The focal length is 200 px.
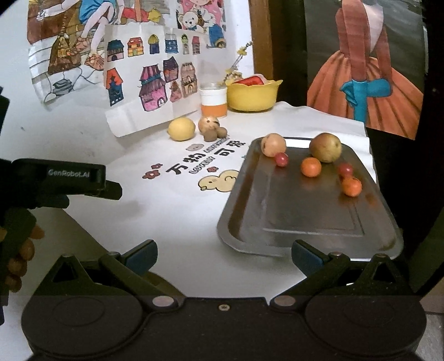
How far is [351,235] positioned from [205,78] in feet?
2.007

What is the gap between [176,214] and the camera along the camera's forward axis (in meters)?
0.257

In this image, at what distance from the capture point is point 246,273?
0.592 feet

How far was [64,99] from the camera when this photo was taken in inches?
10.76

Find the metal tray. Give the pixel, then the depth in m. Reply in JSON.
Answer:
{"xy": [240, 219], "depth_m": 0.238}

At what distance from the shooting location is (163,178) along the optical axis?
0.336 metres

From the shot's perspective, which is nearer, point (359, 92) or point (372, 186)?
point (372, 186)

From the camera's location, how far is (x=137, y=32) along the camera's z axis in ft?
1.112

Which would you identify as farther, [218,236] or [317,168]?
[317,168]

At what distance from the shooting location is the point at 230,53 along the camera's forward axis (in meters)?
0.672

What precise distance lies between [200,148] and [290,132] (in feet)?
0.751

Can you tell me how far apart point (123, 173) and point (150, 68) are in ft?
0.854

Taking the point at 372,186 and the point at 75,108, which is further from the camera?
the point at 75,108

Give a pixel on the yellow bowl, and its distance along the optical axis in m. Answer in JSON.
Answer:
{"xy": [252, 95], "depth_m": 0.588}

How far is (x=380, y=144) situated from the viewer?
0.793m

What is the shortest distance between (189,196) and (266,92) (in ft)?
1.553

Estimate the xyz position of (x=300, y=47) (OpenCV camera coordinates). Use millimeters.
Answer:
(359, -665, 741)

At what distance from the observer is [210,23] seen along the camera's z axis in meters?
0.526

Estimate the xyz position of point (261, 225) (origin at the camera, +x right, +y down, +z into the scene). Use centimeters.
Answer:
(4.3, 3.8, 23.1)
